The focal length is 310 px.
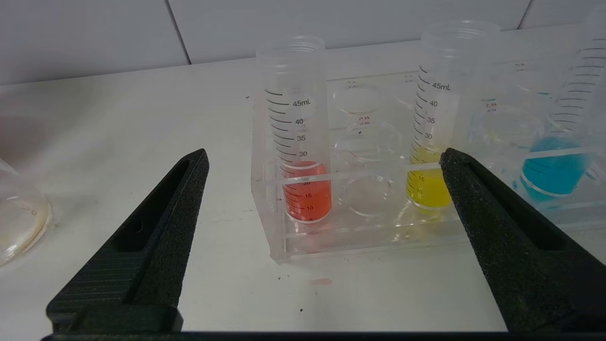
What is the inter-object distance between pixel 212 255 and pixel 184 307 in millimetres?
35

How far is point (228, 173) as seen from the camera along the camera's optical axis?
254mm

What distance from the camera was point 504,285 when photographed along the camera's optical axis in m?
0.08

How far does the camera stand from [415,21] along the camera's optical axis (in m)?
0.36

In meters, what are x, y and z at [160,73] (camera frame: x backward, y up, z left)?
(-0.363, 0.114, 0.167)

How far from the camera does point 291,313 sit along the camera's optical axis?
0.18m

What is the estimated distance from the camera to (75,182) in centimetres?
26.0

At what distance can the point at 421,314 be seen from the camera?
0.17 metres

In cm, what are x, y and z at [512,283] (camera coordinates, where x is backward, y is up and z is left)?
(-7.8, -3.0, -5.5)

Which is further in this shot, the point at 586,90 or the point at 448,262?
the point at 448,262

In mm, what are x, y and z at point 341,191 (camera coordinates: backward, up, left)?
(-231, -18, -31)

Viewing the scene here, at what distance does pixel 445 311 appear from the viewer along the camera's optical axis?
174 mm

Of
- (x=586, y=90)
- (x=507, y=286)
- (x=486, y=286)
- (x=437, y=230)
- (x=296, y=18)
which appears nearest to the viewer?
(x=507, y=286)

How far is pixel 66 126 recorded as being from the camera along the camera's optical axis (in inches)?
12.22

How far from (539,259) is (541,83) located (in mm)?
316

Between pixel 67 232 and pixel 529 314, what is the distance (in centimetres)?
27.7

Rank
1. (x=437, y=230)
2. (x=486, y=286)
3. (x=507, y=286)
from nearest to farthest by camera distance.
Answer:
(x=507, y=286)
(x=486, y=286)
(x=437, y=230)

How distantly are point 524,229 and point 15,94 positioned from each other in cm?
49.4

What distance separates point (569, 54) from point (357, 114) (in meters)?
0.26

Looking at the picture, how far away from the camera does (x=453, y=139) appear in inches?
6.06

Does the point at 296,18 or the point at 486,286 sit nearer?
the point at 486,286

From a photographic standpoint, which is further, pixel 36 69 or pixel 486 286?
pixel 36 69

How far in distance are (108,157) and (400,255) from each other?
261 millimetres
